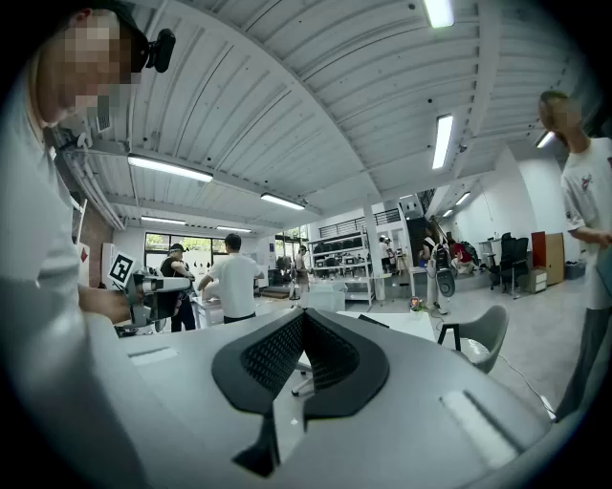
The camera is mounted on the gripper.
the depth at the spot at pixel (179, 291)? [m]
About 0.249 meters.
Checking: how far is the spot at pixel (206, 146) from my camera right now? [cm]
Around 160.8 centimeters.
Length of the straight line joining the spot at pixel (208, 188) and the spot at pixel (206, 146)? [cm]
That's roughly 124.0 centimeters.
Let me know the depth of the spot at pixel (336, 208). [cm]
About 445.9 centimeters.
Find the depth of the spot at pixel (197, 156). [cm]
I'd estimate 173.0 centimeters.
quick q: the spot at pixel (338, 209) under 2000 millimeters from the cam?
No
